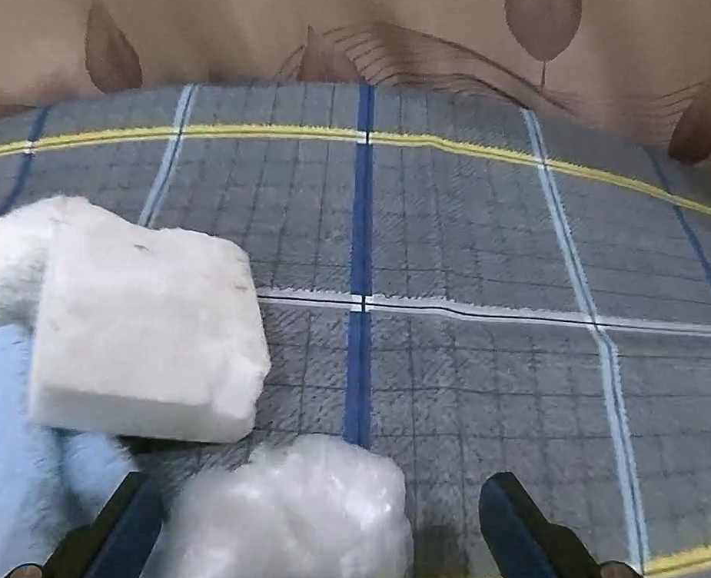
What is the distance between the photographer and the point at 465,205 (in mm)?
229

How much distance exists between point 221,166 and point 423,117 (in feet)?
0.389

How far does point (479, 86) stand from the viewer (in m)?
0.286

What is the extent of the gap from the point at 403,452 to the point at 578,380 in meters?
0.078

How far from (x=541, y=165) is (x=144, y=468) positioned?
0.252 meters

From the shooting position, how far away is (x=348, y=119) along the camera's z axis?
257mm

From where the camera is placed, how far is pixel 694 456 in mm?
149

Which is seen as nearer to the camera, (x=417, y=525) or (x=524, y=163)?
(x=417, y=525)

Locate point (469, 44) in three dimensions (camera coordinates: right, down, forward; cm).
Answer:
(7.2, -15.4, 26.3)

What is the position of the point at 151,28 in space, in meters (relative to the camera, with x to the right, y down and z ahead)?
(-0.117, -0.162, 0.236)

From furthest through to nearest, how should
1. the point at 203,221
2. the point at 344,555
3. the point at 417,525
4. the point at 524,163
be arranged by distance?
the point at 524,163 → the point at 203,221 → the point at 417,525 → the point at 344,555

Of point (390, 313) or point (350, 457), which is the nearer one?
point (350, 457)

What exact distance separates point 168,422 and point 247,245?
0.102 metres

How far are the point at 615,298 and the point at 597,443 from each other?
77 millimetres

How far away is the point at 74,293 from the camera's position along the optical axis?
11.0cm

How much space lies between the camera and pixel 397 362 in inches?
6.71

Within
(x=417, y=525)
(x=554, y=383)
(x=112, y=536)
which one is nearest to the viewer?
(x=112, y=536)

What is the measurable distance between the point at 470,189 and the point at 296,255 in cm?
9.9

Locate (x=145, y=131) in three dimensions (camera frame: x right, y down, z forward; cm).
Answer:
(-11.9, -9.5, 24.5)

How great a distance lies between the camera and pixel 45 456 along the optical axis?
9.9cm

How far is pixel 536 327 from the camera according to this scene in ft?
0.609

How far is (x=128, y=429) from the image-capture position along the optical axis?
0.115 meters

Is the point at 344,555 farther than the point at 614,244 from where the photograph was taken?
No
